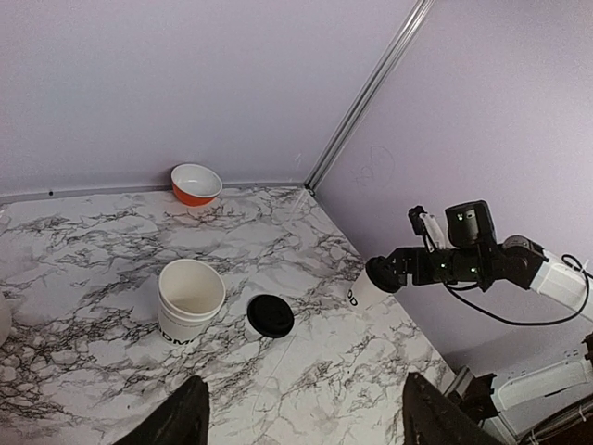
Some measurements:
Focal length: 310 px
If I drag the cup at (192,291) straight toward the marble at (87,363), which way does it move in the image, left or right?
left
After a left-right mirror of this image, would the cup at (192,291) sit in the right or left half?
right
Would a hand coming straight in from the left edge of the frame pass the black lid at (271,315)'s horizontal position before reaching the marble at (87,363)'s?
no
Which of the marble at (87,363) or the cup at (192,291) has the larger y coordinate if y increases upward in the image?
the cup
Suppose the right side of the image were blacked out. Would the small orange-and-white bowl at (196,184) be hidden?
no
